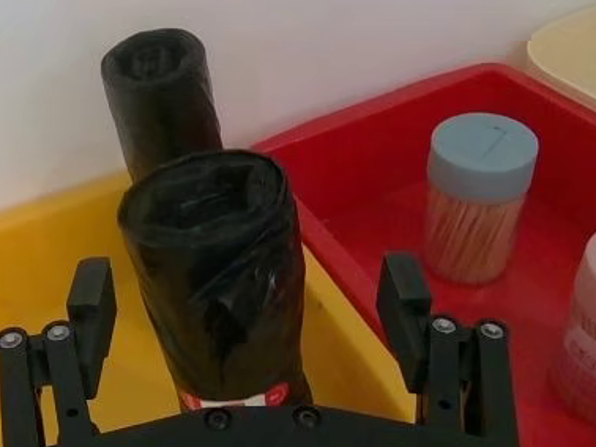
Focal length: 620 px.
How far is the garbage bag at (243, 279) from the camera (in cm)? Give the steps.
Real size ≈ 4.5 cm
Endpoints: (142, 294), (302, 271)
Size in the image = √((302 − 142)² + (294 − 271)²) = 162 px
Distance from the camera = focal length × real size ÷ size in the image = 620 × 4.5 ÷ 162 = 17.2 cm
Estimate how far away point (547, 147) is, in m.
0.37
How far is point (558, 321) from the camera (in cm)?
32.7
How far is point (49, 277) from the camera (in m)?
0.35
